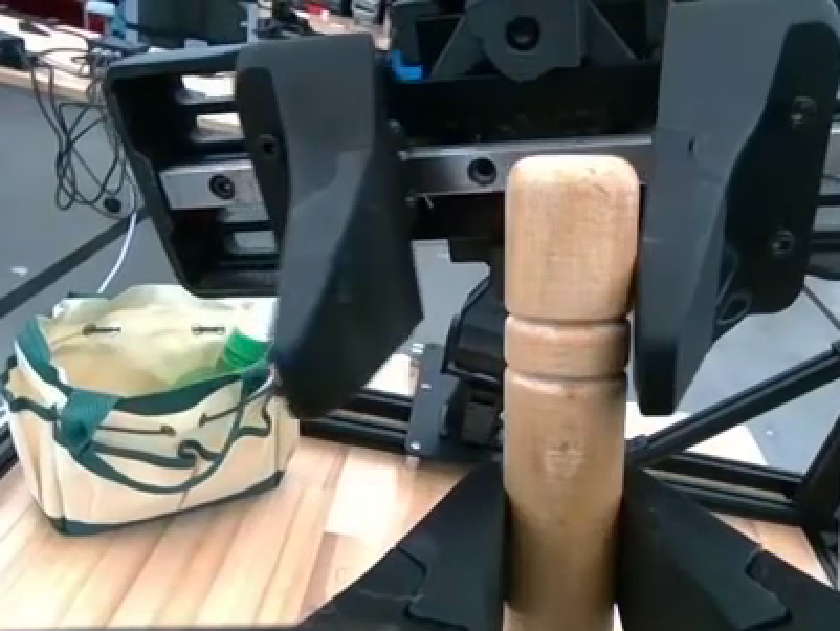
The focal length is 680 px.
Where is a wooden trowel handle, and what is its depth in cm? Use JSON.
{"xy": [568, 399], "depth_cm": 8.8}
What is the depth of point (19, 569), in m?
0.456
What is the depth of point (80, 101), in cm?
164.2
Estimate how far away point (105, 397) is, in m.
0.411
